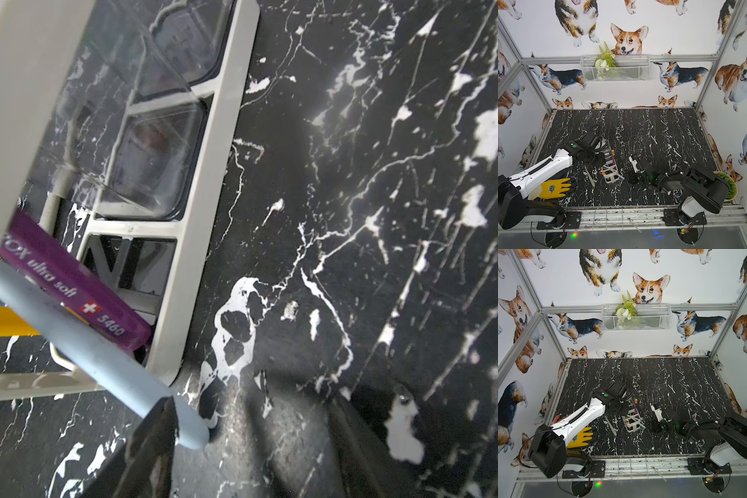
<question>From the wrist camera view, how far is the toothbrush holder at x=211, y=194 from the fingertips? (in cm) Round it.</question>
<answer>9</answer>
